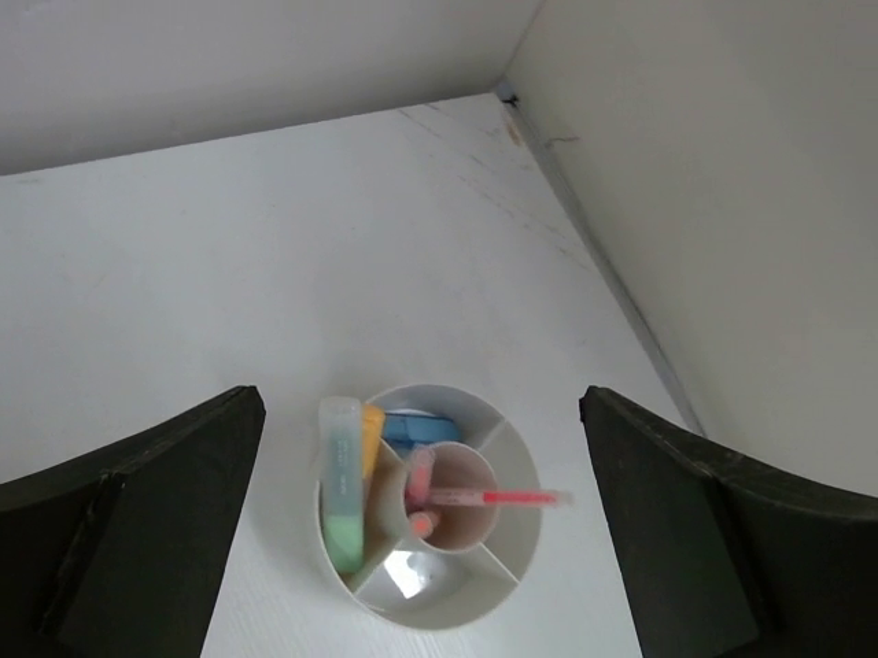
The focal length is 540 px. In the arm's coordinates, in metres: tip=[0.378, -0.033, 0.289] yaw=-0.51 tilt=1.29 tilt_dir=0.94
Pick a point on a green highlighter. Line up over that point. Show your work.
Green highlighter: at (339, 411)
Spot straight below the gripper: (290, 490)
Gap right in the image ≈ 0.007 m
Gap up in the image ≈ 0.032 m
Image right, in the arm's axes = (cos(yaw), sin(yaw)) = (cos(-0.51), sin(-0.51)) = (0.873, -0.488)
Image up, in the arm's axes = (-sin(yaw), cos(yaw)) = (0.488, 0.873)
Move = gap right × image right + gap up × image up = 0.007 × (0.873, -0.488) + 0.032 × (0.488, 0.873) = (0.022, 0.025) m
Goal = tip + move = (0.378, -0.033) + (0.022, 0.025) = (0.400, -0.008) m
Distance to move = √(0.022² + 0.025²) = 0.033 m
Lined up before moving (within 0.02 m)? 0.033 ≥ 0.02, so no
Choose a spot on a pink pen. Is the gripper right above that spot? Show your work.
Pink pen: at (441, 496)
Spot straight below the gripper: (290, 490)
Gap right in the image ≈ 0.076 m
Gap up in the image ≈ -0.011 m
Image right, in the arm's axes = (cos(yaw), sin(yaw)) = (cos(-0.51), sin(-0.51)) = (0.873, -0.488)
Image up, in the arm's axes = (-sin(yaw), cos(yaw)) = (0.488, 0.873)
Move = gap right × image right + gap up × image up = 0.076 × (0.873, -0.488) + (-0.011) × (0.488, 0.873) = (0.061, -0.047) m
Goal = tip + move = (0.378, -0.033) + (0.061, -0.047) = (0.439, -0.080) m
Distance to move = √(0.061² + (-0.047)²) = 0.077 m
Lined up (within 0.02 m)? 0.077 ≥ 0.02, so no
